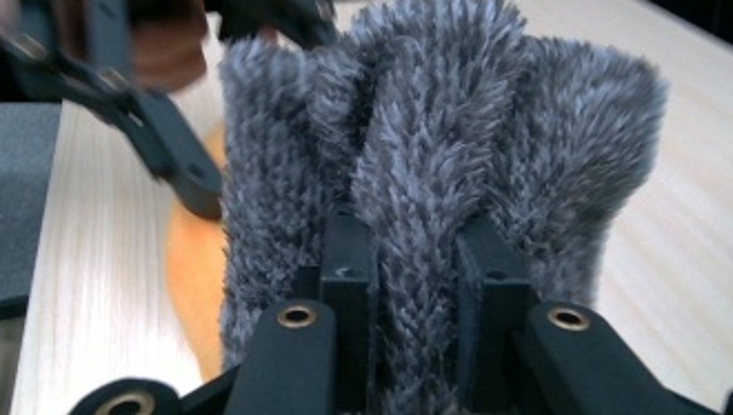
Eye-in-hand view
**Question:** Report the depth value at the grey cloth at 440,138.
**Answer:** 3.1in

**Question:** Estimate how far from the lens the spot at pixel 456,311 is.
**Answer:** 3.2in

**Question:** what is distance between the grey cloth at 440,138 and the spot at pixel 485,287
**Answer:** 1.0in

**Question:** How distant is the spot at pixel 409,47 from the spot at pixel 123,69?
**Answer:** 4.0in

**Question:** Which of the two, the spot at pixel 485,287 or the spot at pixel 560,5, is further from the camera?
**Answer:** the spot at pixel 560,5

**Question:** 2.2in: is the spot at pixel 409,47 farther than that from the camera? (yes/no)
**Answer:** yes

